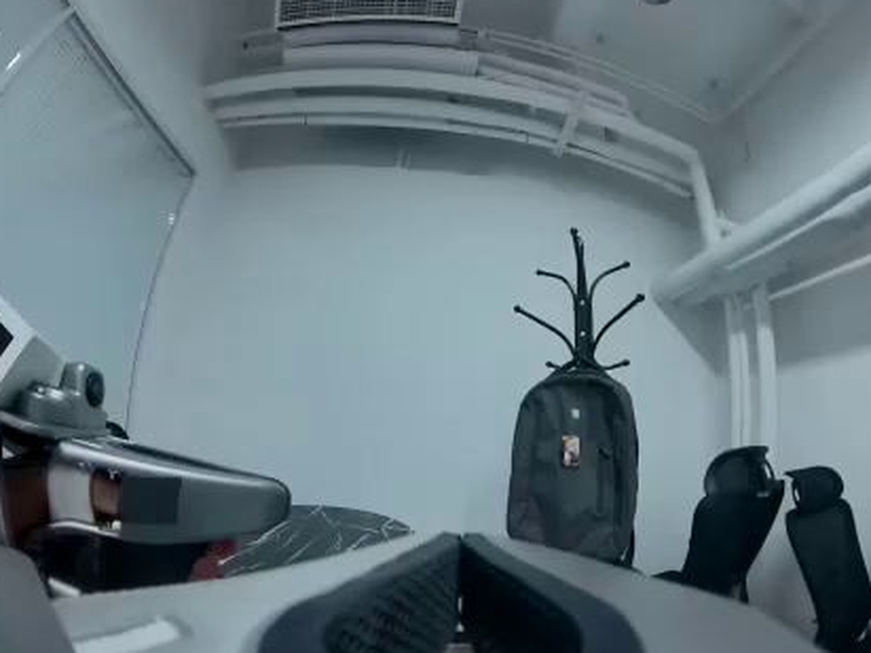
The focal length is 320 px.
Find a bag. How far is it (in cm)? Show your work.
Location: (576, 440)
Edges: (513, 459), (637, 469)
Apparent size = √((637 − 513)² + (469 − 459)²) = 124 px
Real size ≈ 29.7 cm
Distance = focal length × real size ÷ apparent size = 320 × 29.7 ÷ 124 = 76.6 cm
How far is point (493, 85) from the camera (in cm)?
126.0
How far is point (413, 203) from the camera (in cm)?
166.7
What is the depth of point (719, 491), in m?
0.841
